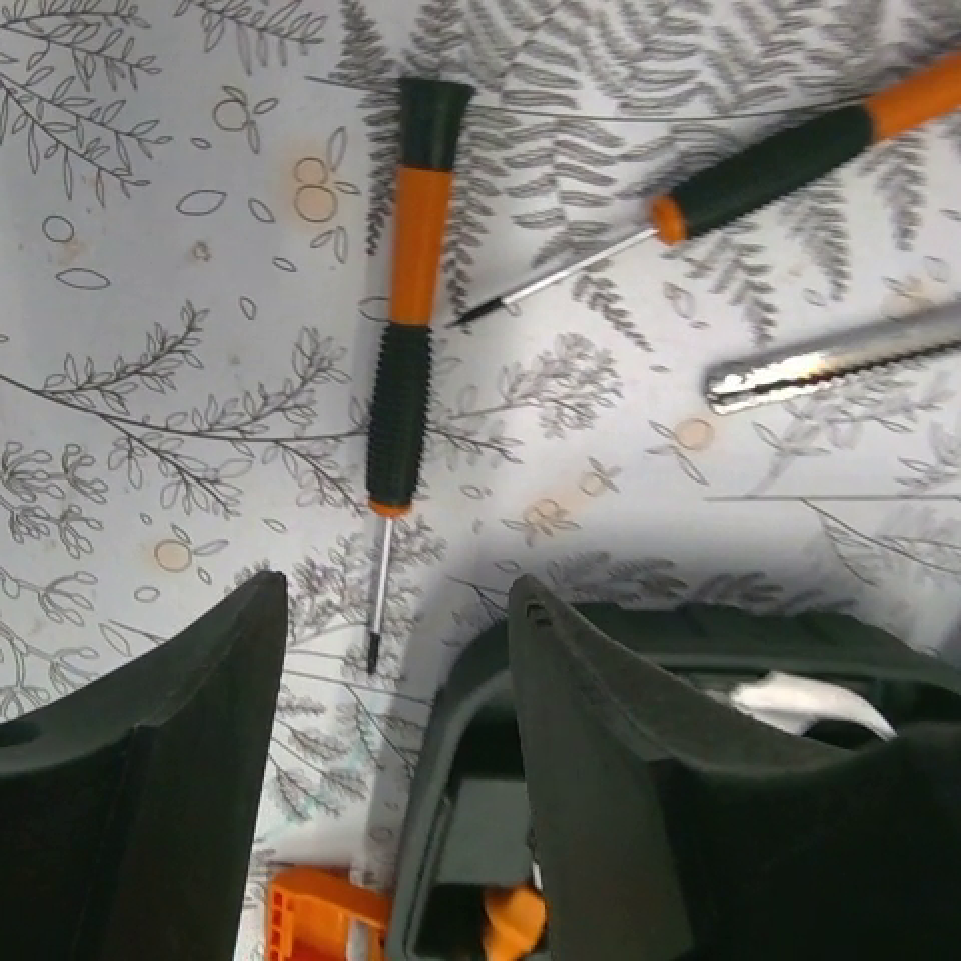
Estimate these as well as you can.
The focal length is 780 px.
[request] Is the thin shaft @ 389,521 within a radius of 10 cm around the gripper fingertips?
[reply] yes
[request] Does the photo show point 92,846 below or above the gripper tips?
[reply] below
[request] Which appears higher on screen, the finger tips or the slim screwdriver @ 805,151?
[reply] the slim screwdriver @ 805,151
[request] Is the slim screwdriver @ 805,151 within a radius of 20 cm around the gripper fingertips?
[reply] yes
